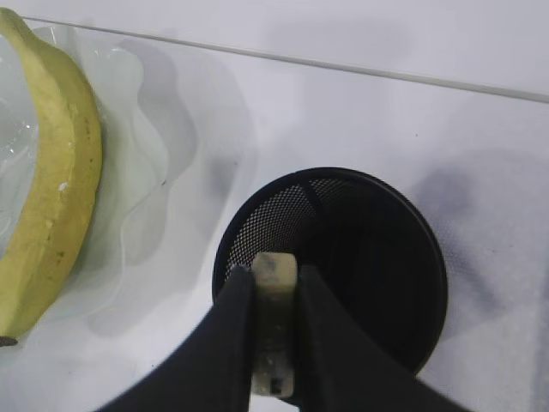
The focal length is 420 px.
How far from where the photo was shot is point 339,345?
3.07 inches

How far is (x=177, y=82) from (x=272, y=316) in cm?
25.3

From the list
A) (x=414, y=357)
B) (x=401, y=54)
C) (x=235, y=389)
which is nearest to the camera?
(x=235, y=389)

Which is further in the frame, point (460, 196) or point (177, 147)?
point (177, 147)

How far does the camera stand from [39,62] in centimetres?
27.6

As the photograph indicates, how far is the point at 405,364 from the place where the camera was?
0.144 m

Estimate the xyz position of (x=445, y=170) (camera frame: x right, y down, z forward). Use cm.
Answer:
(10.0, -1.2, 24.9)

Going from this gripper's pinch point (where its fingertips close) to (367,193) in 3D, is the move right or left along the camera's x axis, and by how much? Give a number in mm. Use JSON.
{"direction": "right", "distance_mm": 38}

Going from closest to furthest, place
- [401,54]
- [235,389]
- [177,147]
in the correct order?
1. [235,389]
2. [401,54]
3. [177,147]

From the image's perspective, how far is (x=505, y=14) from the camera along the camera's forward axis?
265 mm

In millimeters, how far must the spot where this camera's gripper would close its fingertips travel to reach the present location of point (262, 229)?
70

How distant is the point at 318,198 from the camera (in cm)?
19.1

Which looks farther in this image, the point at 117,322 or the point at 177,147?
the point at 177,147

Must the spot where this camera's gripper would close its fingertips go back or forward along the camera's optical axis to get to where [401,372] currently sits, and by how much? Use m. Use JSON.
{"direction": "back", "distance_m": 0.052}

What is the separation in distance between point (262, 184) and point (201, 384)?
21.6cm

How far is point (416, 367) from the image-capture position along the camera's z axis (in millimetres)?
139

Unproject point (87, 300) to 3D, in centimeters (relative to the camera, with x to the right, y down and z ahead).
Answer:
(-10.7, 6.2, 24.0)

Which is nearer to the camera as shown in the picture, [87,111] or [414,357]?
[414,357]

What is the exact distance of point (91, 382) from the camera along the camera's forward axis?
0.271 meters

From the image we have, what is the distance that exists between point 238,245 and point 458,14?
21.5 cm

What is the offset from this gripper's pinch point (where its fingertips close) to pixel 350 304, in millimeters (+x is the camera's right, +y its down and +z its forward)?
(43, 39, 116)

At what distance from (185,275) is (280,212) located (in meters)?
0.114

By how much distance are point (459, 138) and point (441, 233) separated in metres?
0.058

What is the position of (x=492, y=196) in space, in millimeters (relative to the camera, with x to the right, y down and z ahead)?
(121, 4, 238)

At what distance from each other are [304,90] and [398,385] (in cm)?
24.5

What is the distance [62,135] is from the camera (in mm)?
288

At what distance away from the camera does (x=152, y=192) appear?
29.5cm
